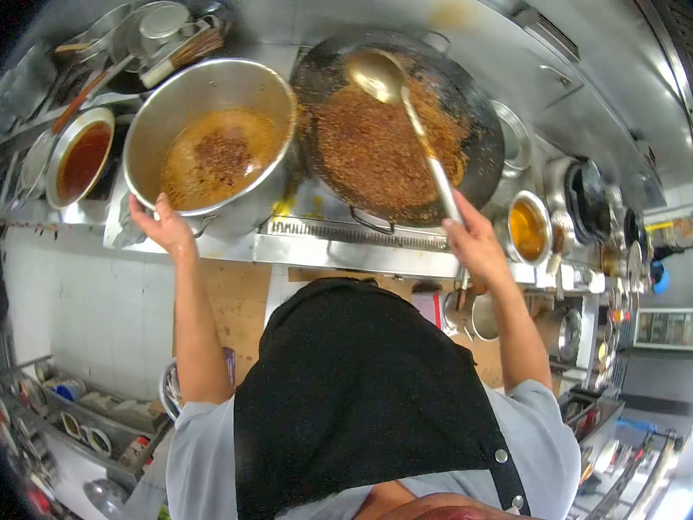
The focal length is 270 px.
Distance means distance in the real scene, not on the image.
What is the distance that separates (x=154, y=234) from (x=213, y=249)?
0.318m

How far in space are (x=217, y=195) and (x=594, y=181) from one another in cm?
197.0

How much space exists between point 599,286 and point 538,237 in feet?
2.631

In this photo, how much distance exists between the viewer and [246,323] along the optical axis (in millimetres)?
1577

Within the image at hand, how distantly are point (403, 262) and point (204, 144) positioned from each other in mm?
683

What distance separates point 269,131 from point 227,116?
0.456 feet

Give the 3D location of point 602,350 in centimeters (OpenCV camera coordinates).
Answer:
(174.8, 63.3, 111.1)

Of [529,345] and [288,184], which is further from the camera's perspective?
[288,184]

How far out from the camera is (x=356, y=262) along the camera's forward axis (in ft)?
2.610

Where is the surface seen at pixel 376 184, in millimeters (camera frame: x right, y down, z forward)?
(72, -187, 640)

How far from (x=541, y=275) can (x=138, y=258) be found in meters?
2.182

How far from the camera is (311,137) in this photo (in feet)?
1.986

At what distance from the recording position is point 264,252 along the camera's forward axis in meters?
0.742

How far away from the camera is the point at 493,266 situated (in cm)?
36.7

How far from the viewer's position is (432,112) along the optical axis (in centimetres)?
76.6

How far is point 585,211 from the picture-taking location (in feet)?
3.461

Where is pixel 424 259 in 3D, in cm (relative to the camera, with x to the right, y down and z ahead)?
(25.4, -0.3, 84.2)

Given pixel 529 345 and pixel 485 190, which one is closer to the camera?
pixel 529 345

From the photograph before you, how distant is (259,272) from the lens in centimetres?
180.7

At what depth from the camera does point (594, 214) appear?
1076 millimetres
